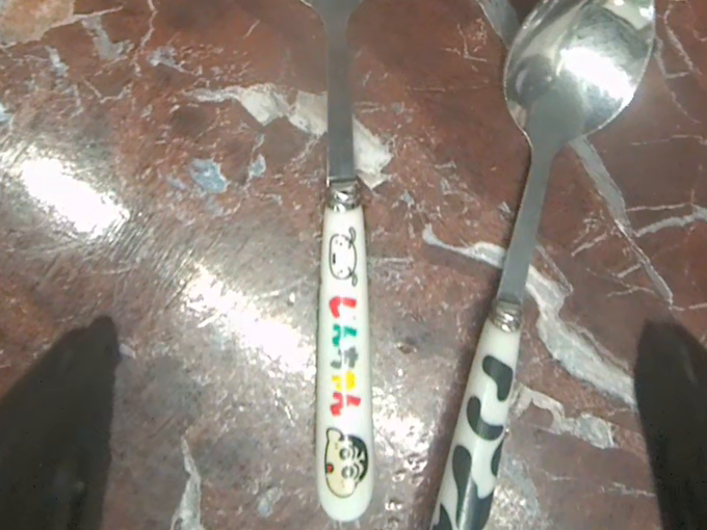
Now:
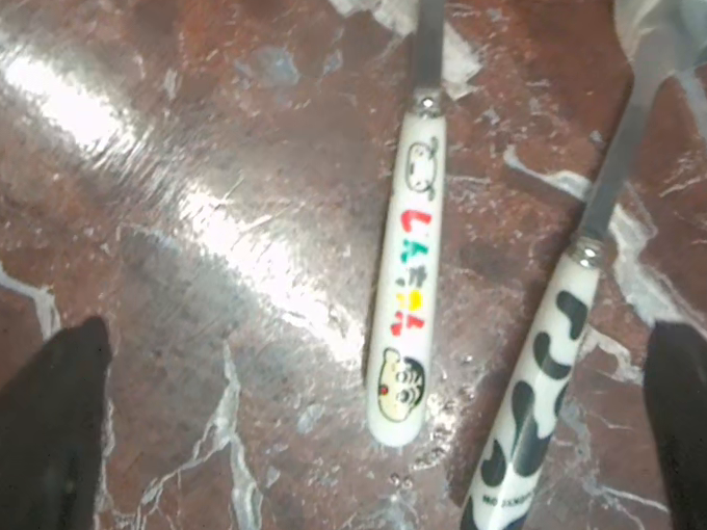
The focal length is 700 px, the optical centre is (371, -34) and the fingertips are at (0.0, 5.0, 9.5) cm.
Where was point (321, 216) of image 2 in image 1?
[260, 310]
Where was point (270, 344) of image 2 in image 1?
[225, 435]
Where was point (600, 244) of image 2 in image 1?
[518, 308]
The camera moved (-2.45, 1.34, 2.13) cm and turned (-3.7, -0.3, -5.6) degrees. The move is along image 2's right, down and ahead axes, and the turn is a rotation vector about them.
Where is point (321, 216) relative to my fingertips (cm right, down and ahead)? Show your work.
Same point in image 1: (260, 310)
Lens distortion: small
Corrected for the turn = (260, 310) rotated by (3.7, 0.3, 5.6) degrees = (237, 244)
Shift in x = 237 - 321 = -84 px
Pixels from centre = 237 - 371 = -134 px
Depth = (focal length · move right - pixels from centre · move ahead) / shift = (700 · (-2.45) - (-134) · 2.13) / (-84) = (-1715 - (-285.42)) / (-84) = -1429.58 / (-84) = 17.0 cm
Right of the camera ≈ -1.2 cm
Down from the camera ≈ 5.7 cm
Offset = (right, down, depth) - fingertips = (-1.2, 5.7, 17.0) - (0.0, 5.0, 9.5) = (-1.2, 0.7, 7.5) cm
Would the fingertips close on that exact spot? no
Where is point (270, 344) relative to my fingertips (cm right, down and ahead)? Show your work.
Same point in image 1: (225, 435)
Lens distortion: small
Corrected for the turn = (225, 435) rotated by (3.7, 0.3, 5.6) degrees = (193, 356)
Shift in x = 193 - 270 = -77 px
Pixels from centre = 193 - 371 = -178 px
Depth = (focal length · move right - pixels from centre · move ahead) / shift = (700 · (-2.45) - (-178) · 2.13) / (-77) = (-1715 - (-379.14)) / (-77) = -1335.86 / (-77) = 17.3 cm
Right of the camera ≈ -2.5 cm
Down from the camera ≈ 8.7 cm
Offset = (right, down, depth) - fingertips = (-2.5, 8.7, 17.3) - (0.0, 5.0, 9.5) = (-2.5, 3.7, 7.8) cm
Would the fingertips close on that exact spot? no
